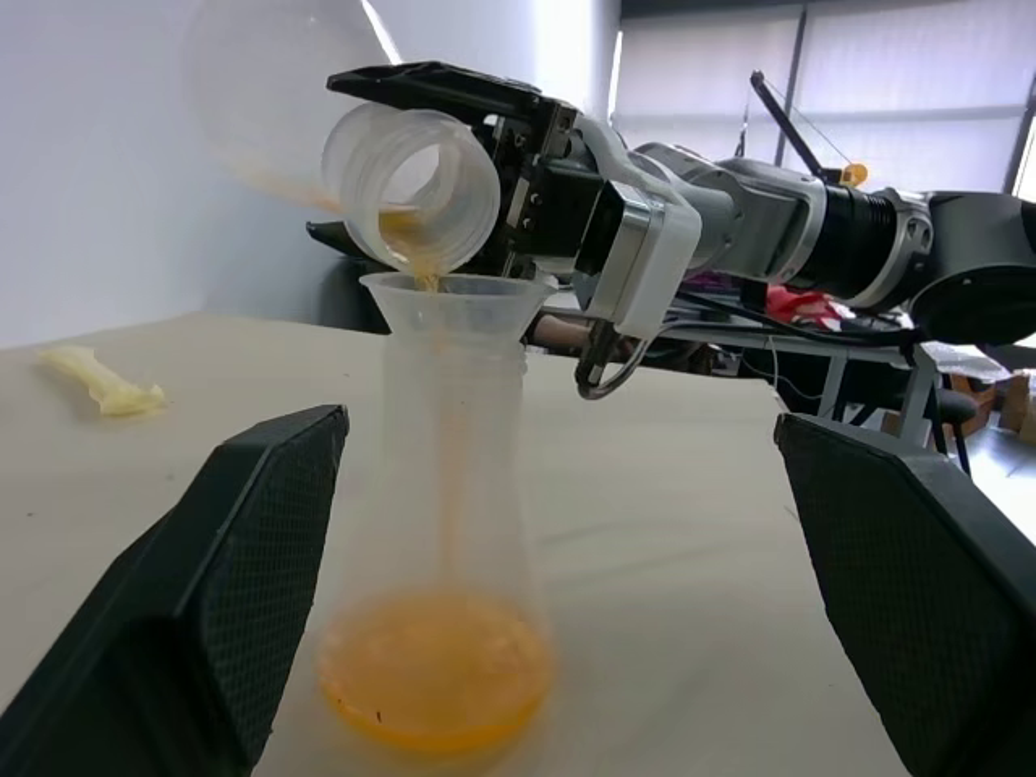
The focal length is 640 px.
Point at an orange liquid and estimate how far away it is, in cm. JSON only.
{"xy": [462, 695], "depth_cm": 21.3}
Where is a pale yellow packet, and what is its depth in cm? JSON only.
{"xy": [120, 397], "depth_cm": 47.6}
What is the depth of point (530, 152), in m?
0.209
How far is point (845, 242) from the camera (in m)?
0.312
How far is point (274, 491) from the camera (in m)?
0.072
